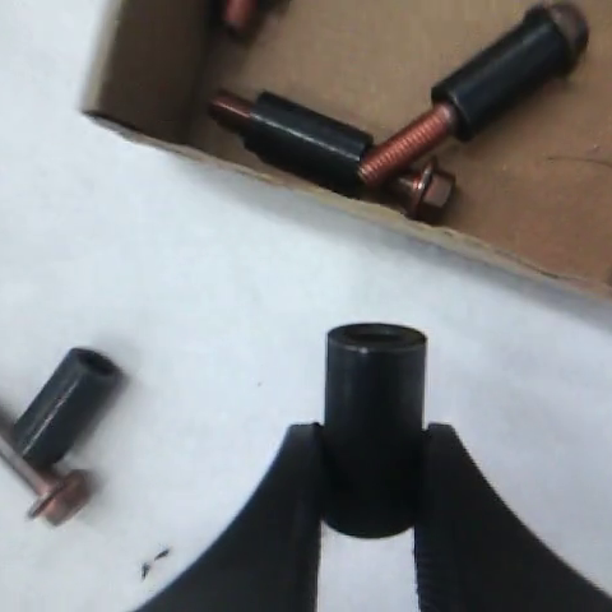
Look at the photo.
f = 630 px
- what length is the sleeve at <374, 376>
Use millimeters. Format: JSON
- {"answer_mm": 37}
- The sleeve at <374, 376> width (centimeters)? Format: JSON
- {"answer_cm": 1.8}
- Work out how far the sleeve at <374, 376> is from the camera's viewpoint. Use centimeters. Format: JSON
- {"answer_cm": 10.6}
